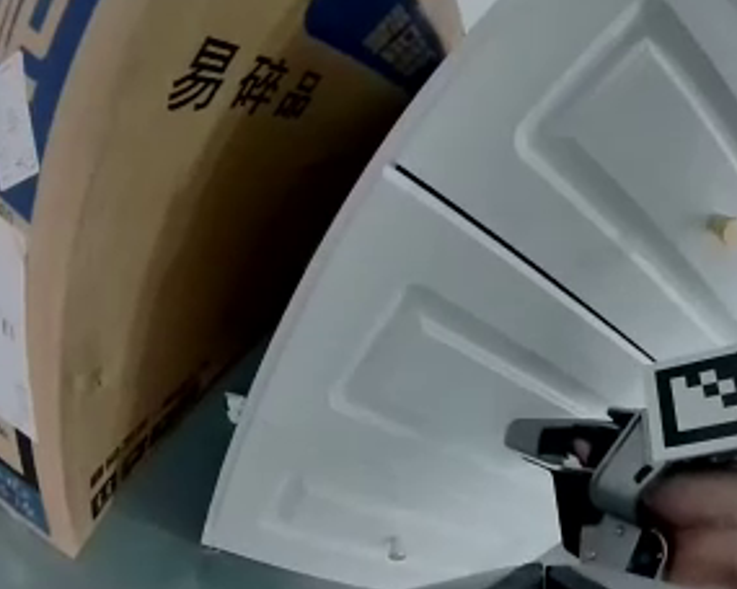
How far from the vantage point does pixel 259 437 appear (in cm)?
33.4

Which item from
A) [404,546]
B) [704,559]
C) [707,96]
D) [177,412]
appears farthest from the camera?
[177,412]

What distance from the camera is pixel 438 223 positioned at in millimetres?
237

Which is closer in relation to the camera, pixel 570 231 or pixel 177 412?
pixel 570 231

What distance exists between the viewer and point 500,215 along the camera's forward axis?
230mm

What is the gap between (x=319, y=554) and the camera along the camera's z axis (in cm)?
43.1

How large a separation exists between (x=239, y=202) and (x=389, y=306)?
176 millimetres

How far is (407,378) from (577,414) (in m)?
0.149

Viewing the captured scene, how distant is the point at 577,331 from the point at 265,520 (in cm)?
37.8

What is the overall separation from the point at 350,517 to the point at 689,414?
13.60 inches

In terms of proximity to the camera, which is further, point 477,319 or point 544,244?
point 477,319

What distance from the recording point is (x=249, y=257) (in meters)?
0.464

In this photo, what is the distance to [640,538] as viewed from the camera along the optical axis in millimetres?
145

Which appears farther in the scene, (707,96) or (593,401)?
(593,401)

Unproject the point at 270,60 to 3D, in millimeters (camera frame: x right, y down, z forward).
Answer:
(-68, -143, 248)

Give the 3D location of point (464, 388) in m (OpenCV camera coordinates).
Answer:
(0.070, 0.071, 0.286)

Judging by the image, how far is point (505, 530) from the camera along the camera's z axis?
36.9 cm

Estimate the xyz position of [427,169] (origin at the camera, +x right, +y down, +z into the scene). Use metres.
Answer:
(0.031, -0.072, 0.228)

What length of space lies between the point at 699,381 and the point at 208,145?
0.331 metres

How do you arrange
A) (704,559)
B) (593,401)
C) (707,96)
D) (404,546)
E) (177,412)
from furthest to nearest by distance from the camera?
(177,412) > (404,546) > (593,401) > (707,96) > (704,559)

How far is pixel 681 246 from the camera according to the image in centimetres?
21.2

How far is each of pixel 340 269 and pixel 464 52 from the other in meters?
0.144

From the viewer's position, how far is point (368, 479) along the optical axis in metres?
0.344
